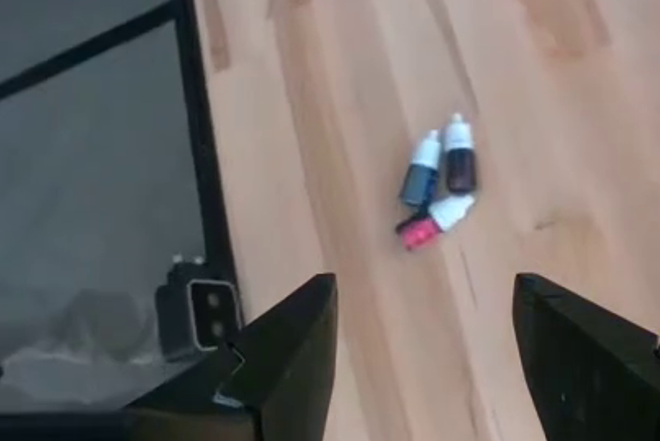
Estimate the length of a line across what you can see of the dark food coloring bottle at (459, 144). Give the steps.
Physical span ~ 5.1 cm
Edge pixels: (458, 113), (462, 194)
Span in the image = sqrt((462 - 458)**2 + (194 - 113)**2) = 81 px
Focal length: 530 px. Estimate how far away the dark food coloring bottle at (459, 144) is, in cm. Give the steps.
Distance = focal length * physical span / span in the image = 530 * 5.1 / 81 = 33.4 cm
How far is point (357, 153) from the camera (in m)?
0.35
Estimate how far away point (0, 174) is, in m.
1.65
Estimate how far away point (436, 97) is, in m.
0.34
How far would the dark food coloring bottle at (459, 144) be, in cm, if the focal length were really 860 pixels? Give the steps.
Distance = focal length * physical span / span in the image = 860 * 5.1 / 81 = 54.1 cm
